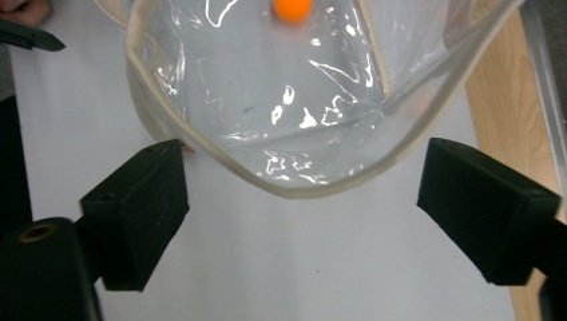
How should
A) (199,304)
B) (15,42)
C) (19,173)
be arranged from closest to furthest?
(15,42), (199,304), (19,173)

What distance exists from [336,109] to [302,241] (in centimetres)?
15.0

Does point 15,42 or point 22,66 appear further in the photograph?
point 22,66

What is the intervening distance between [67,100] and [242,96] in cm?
19.3

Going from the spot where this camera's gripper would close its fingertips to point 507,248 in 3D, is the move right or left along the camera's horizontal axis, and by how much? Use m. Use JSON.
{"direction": "right", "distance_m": 0.046}

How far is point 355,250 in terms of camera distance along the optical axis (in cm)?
31.7

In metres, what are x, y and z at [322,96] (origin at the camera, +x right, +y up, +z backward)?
(0.044, 0.071, -0.324)

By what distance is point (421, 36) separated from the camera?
0.327m

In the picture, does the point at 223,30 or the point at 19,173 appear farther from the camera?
the point at 19,173

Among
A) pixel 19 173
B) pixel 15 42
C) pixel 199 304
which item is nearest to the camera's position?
pixel 15 42

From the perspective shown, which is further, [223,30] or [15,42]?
[223,30]

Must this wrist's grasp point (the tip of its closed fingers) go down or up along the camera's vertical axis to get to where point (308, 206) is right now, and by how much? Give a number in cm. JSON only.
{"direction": "down", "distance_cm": 4.4}

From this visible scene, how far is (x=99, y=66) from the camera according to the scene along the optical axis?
0.321 metres

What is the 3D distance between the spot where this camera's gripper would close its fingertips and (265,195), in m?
0.210

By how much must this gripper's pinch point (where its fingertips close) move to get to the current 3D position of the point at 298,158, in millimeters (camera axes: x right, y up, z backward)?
(9, 8, -208)

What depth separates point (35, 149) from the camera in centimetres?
31.3

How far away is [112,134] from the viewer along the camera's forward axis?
1.039ft

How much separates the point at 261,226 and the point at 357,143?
0.458 feet

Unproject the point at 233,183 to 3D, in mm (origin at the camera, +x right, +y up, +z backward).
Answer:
(-54, -26, -317)

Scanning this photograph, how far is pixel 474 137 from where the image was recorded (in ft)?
1.059

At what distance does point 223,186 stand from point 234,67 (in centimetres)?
13.3

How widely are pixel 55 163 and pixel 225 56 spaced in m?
0.219

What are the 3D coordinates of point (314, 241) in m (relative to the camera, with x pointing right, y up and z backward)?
(0.035, -0.088, -0.316)

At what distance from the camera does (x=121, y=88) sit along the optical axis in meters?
0.319

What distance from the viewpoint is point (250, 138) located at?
0.320m

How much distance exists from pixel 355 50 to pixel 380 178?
5.78 inches

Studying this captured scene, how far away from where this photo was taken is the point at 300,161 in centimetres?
32.0
